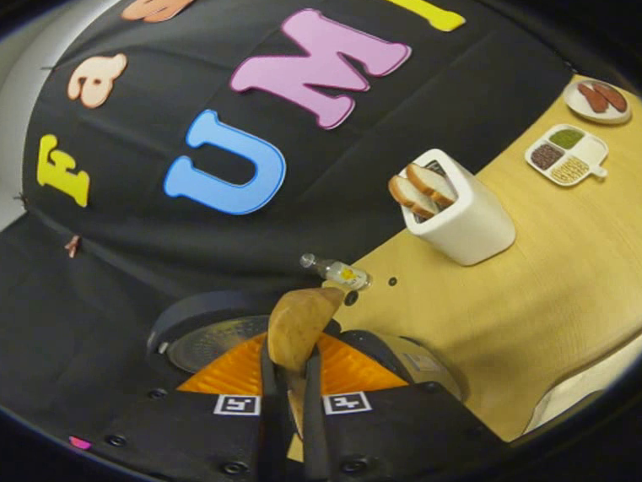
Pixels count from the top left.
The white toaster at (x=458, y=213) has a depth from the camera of 305mm.
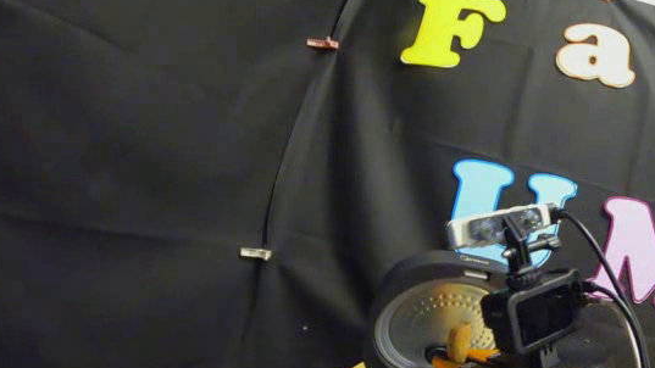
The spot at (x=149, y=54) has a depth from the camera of 787mm.
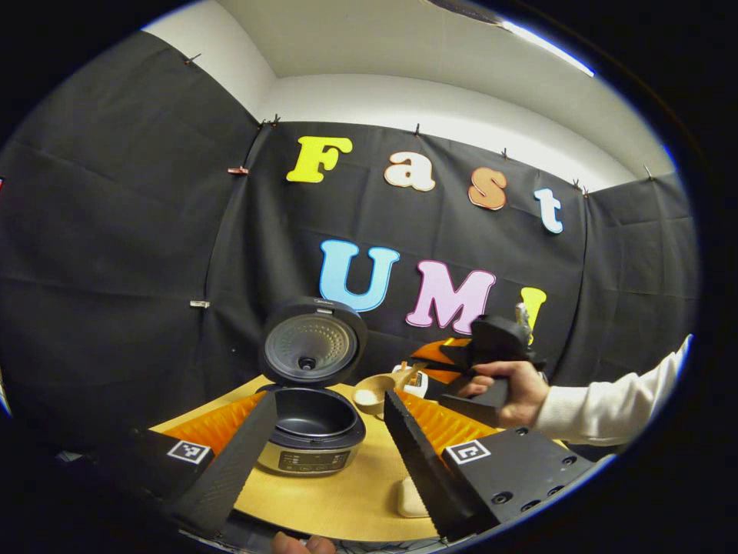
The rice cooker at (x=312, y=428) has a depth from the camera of 471mm.
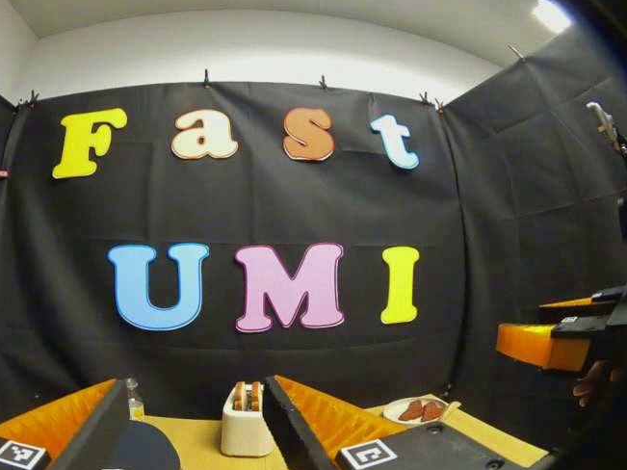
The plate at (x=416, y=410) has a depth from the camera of 763mm.
